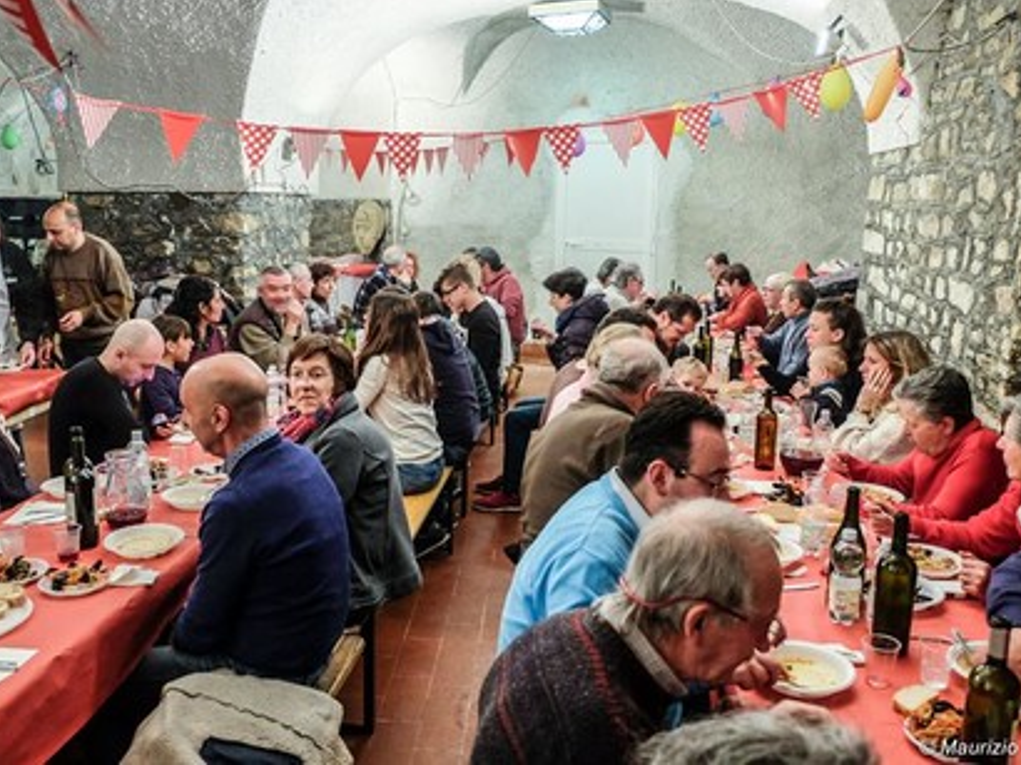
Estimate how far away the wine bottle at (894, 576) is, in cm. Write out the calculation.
Edges: (901, 512), (890, 637)
Actual size ~ 30.8 cm
Apparent size = sqrt((901 - 890)**2 + (637 - 512)**2) = 125 px
Focal length ~ 880 px
Depth = focal length * actual size / apparent size = 880 * 30.8 / 125 = 216.8 cm
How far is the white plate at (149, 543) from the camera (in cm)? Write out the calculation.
Edges: (104, 548), (185, 534)
Actual size ~ 26.6 cm
Apparent size = sqrt((185 - 104)**2 + (548 - 534)**2) = 82 px
Depth = focal length * actual size / apparent size = 880 * 26.6 / 82 = 285.5 cm
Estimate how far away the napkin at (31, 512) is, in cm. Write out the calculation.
Edges: (4, 521), (66, 520)
Actual size ~ 21.4 cm
Apparent size = sqrt((66 - 4)**2 + (521 - 520)**2) = 62 px
Depth = focal length * actual size / apparent size = 880 * 21.4 / 62 = 303.7 cm
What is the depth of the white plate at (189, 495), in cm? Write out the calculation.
Edges: (160, 494), (211, 496)
Actual size ~ 19.0 cm
Apparent size = sqrt((211 - 160)**2 + (496 - 494)**2) = 51 px
Depth = focal length * actual size / apparent size = 880 * 19.0 / 51 = 327.8 cm
